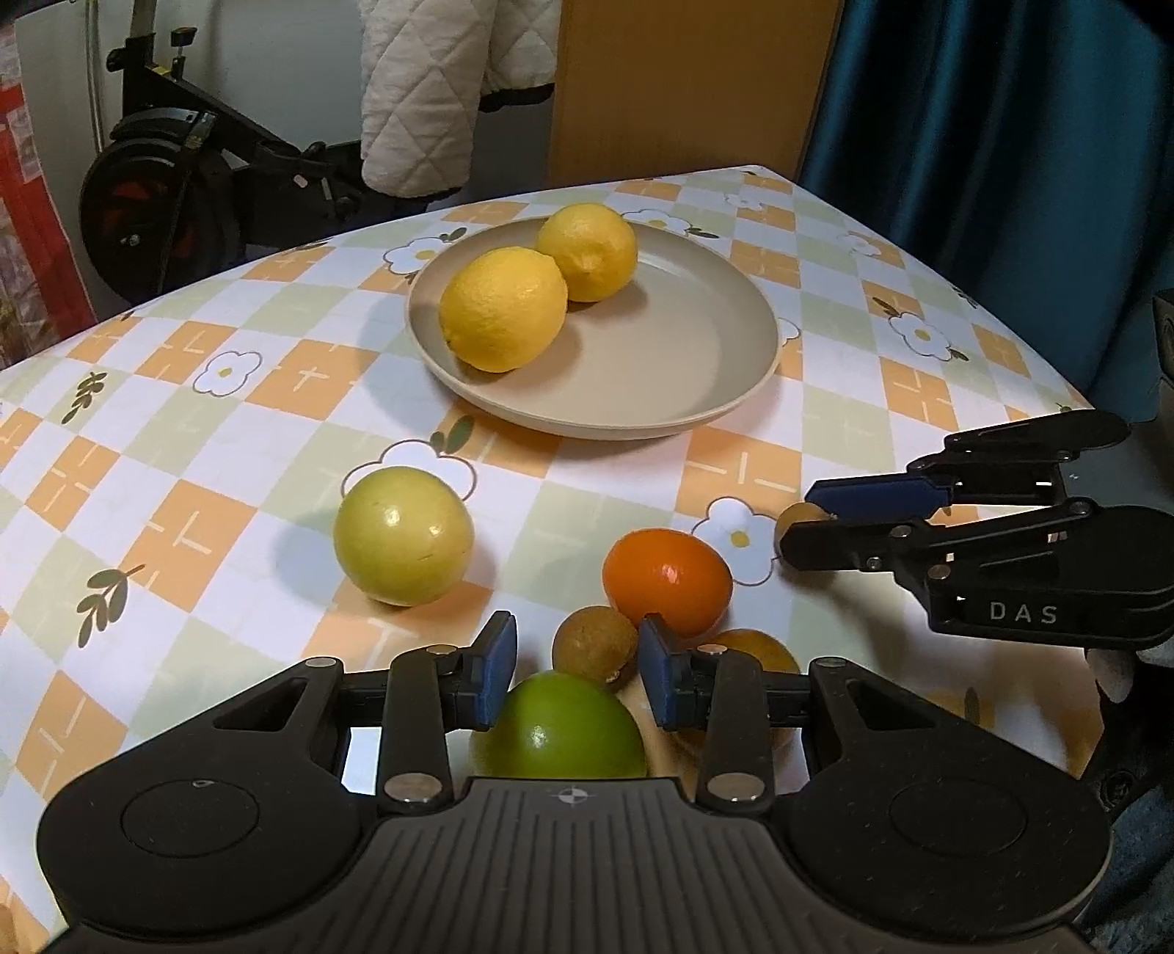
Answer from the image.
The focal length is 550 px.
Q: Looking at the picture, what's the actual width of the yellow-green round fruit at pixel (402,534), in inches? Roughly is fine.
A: 2 in
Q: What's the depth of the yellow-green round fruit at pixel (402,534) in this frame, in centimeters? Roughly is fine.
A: 16 cm
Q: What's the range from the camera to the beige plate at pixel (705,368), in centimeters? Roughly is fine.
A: 28 cm
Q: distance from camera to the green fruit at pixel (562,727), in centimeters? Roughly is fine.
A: 13 cm
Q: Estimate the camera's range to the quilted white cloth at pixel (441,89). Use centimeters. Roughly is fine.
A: 56 cm
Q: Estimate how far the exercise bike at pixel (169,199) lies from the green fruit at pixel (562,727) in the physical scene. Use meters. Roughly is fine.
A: 1.21 m
